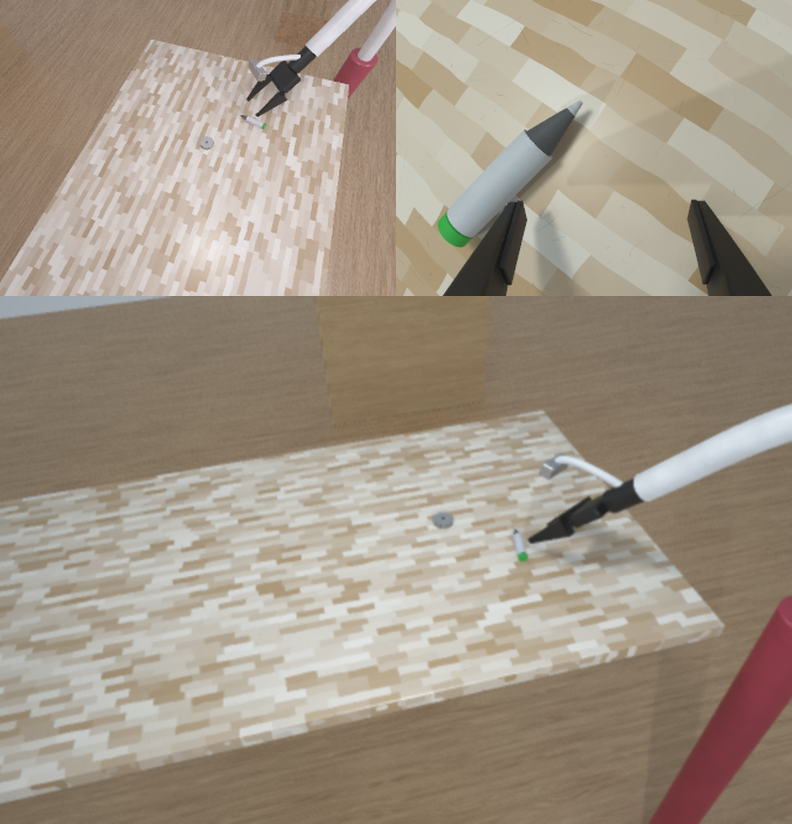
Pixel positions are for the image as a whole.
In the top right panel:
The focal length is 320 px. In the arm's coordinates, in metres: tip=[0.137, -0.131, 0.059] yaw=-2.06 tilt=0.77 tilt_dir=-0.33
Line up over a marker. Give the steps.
Marker: pixel (504, 178)
Spot straight below the gripper: (610, 210)
Offset right in the image: about -0.042 m
Offset up in the image: about 0.013 m
Image right, in the arm's axes = (cos(yaw), sin(yaw)) = (cos(-2.06), sin(-2.06)) = (-0.470, -0.883)
Image up, in the arm's axes = (-sin(yaw), cos(yaw)) = (0.883, -0.470)
Move = offset right * image right + offset up * image up = -0.042 * (-0.470, -0.883) + 0.013 * (0.883, -0.470) = (0.031, 0.031) m
Target = tip + move = (0.137, -0.131) + (0.031, 0.031) = (0.168, -0.100) m
Distance to move = sqrt(0.031^2 + 0.031^2) = 0.044 m
Lined up before moving (within 0.02 m)? 0.044 >= 0.02, so no
